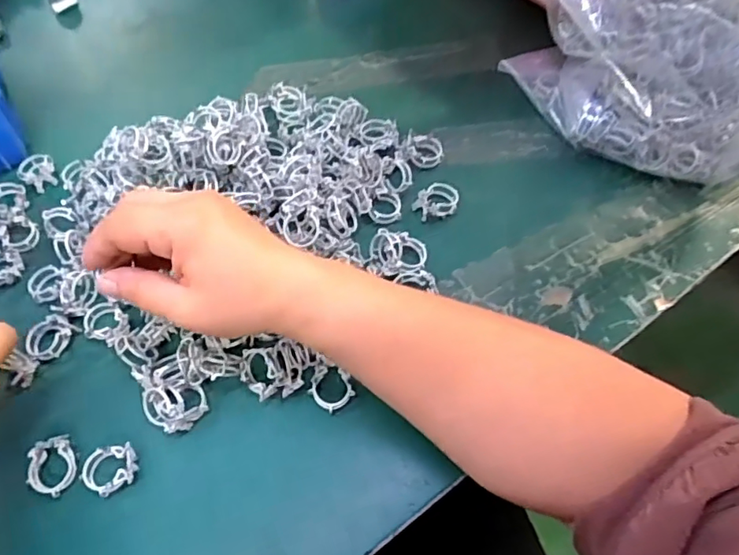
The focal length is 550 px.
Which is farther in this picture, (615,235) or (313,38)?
(313,38)

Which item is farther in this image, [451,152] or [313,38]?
[313,38]

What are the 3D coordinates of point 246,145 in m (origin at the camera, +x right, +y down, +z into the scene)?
(-0.088, -0.094, 0.394)

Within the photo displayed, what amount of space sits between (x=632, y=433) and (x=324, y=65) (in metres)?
0.387

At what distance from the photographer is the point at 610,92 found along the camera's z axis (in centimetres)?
42.0

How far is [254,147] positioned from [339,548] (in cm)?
26.9

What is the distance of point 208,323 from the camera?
0.264m

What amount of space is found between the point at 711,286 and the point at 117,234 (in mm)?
1214

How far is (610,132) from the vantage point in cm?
42.3

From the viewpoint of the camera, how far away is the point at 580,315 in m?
0.369

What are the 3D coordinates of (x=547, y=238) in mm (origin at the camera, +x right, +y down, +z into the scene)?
(123, -27, 394)

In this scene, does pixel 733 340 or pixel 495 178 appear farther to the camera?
pixel 733 340

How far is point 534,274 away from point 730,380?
99.9 cm

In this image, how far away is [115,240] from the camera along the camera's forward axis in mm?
263

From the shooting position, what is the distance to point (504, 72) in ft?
1.593

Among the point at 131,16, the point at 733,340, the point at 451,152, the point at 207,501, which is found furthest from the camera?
the point at 733,340

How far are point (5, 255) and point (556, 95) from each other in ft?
1.408

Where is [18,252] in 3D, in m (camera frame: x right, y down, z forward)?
(-0.251, -0.018, 0.379)

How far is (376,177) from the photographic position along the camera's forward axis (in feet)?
1.351

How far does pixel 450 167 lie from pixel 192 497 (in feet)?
0.964

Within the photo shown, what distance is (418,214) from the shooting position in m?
0.409

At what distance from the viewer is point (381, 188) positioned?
0.414 m

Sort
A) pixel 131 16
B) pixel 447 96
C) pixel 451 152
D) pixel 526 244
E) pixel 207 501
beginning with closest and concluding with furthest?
pixel 207 501 < pixel 526 244 < pixel 451 152 < pixel 447 96 < pixel 131 16
